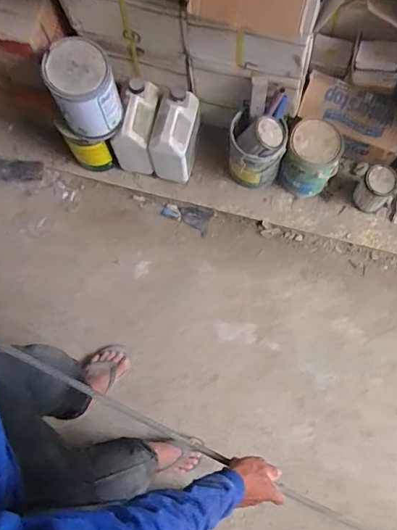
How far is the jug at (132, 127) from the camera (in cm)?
138.9
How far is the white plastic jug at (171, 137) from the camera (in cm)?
140.4
